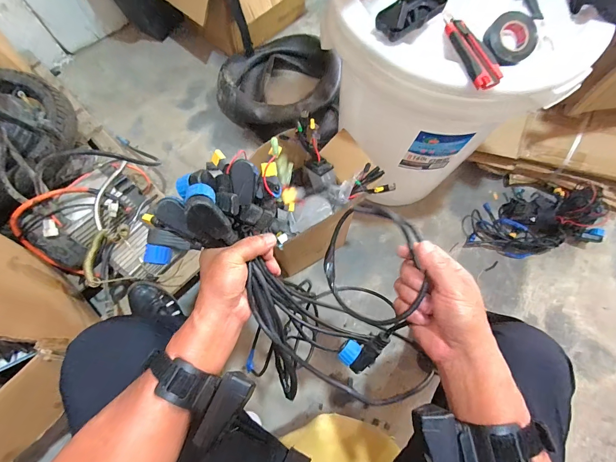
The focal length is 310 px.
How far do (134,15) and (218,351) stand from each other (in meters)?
1.371

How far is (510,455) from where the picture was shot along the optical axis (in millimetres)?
250

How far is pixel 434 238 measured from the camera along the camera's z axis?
91.9cm

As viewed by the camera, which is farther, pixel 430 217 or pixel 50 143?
pixel 430 217

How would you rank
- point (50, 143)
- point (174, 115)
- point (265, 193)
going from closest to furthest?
1. point (265, 193)
2. point (50, 143)
3. point (174, 115)

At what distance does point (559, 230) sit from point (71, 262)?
1.256 meters

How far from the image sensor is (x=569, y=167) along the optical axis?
0.852 metres

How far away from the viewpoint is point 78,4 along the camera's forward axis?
1072 millimetres

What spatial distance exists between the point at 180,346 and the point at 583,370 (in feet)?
3.271

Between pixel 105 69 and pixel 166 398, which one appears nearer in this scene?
pixel 166 398

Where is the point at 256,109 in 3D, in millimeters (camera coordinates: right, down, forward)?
(-168, -394, 989)

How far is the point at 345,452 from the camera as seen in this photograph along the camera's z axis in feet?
1.692

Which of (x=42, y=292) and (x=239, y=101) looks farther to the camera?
(x=239, y=101)

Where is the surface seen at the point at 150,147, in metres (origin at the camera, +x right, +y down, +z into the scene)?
(-0.533, -0.282, 1.034)

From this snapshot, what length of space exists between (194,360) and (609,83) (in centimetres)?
93.8

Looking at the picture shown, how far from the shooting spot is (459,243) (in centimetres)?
90.6

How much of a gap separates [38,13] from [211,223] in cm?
125.4

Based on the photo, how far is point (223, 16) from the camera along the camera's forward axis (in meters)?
0.996

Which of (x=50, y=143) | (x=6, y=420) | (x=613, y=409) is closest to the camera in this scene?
(x=6, y=420)

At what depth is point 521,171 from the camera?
91.7 centimetres

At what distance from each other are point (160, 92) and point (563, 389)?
131.0 centimetres

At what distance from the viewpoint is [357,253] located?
0.915 meters

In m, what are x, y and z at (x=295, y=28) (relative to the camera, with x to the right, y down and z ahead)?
(-0.049, -0.825, 1.247)
